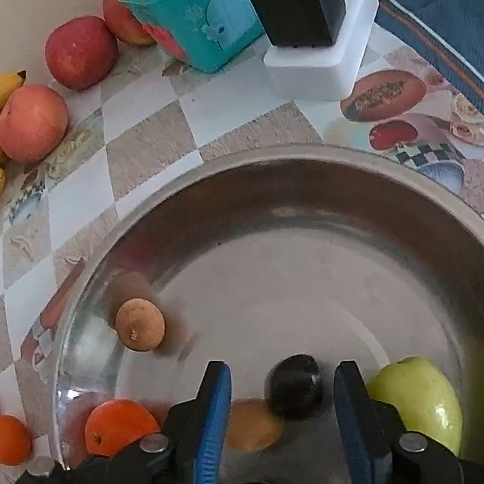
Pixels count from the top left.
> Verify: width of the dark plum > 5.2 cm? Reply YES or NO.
NO.
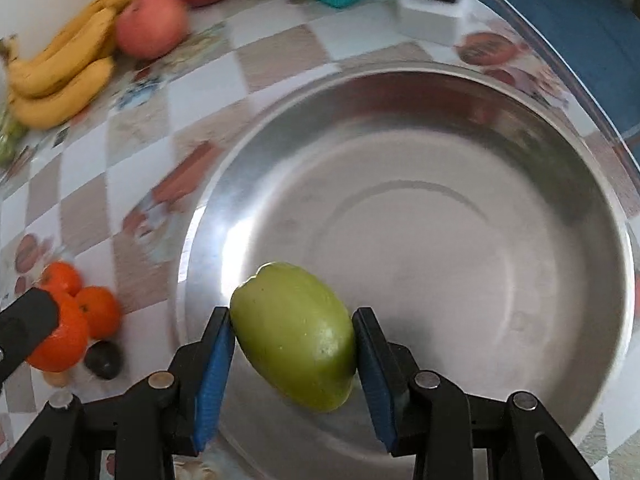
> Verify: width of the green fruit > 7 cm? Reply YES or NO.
NO.
